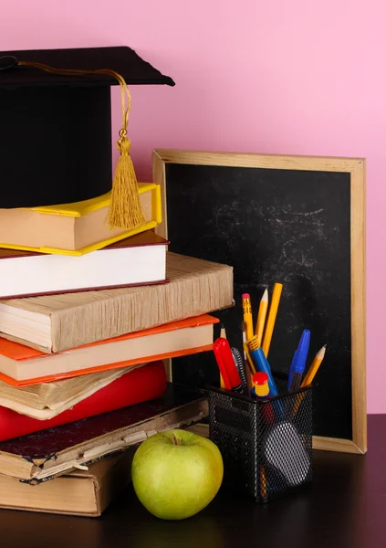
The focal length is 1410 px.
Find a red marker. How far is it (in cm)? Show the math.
Pixel: (227, 365)
Edges: (218, 339), (235, 391)
Size in the image = sqrt((235 - 218)**2 + (391 - 339)**2) = 55 px
Real size ~ 4.9 cm
Depth = focal length * real size / size in the image = 1410 * 4.9 / 55 = 125.6 cm
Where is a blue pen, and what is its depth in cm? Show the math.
Pixel: (298, 362)
Edges: (291, 391), (307, 329)
Size in the image = sqrt((307 - 291)**2 + (391 - 329)**2) = 64 px
Real size ~ 5.7 cm
Depth = focal length * real size / size in the image = 1410 * 5.7 / 64 = 125.6 cm
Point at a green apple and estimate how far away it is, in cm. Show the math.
Pixel: (176, 473)
Edges: (137, 495), (218, 450)
Size in the image = sqrt((218 - 137)**2 + (495 - 450)**2) = 93 px
Real size ~ 7.7 cm
Depth = focal length * real size / size in the image = 1410 * 7.7 / 93 = 116.7 cm
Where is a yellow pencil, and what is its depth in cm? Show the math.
Pixel: (272, 318)
Edges: (266, 357), (278, 283)
Size in the image = sqrt((278 - 266)**2 + (357 - 283)**2) = 75 px
Real size ~ 6.8 cm
Depth = focal length * real size / size in the image = 1410 * 6.8 / 75 = 127.8 cm
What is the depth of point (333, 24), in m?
1.368
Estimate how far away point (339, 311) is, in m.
1.330
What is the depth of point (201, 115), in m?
1.413
